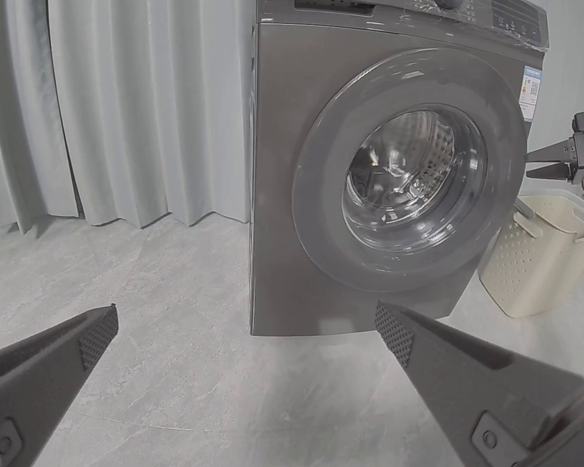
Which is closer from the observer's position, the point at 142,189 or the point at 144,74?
the point at 144,74

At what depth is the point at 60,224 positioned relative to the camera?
37.69 inches

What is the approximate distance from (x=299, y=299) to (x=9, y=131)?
44.21 inches

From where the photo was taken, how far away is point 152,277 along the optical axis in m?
0.84

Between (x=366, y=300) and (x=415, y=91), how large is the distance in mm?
478

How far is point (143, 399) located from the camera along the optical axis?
540 millimetres

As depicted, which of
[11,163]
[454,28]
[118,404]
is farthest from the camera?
[11,163]

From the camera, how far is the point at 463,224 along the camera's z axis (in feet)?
1.96

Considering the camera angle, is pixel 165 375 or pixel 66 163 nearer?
pixel 165 375

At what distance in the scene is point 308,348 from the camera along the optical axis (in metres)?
0.73

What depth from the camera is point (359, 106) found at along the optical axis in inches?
15.21

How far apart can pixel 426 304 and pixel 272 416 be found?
47.9cm

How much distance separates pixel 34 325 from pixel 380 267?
941mm

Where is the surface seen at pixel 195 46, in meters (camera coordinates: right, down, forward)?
(-0.304, -0.606, 0.723)

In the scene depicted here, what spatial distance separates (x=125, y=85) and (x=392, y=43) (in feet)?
2.69

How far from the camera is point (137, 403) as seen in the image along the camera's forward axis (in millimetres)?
531

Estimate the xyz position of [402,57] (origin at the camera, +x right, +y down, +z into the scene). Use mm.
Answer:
(183, -259, 362)

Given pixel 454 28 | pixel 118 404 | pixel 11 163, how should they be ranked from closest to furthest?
pixel 454 28 → pixel 118 404 → pixel 11 163

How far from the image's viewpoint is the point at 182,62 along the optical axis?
2.362ft

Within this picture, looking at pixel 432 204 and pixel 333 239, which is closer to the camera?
pixel 333 239

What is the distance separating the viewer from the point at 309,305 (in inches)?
26.12

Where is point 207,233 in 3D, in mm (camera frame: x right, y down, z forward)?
(-333, 7, 1068)

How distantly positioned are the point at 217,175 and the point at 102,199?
494 millimetres
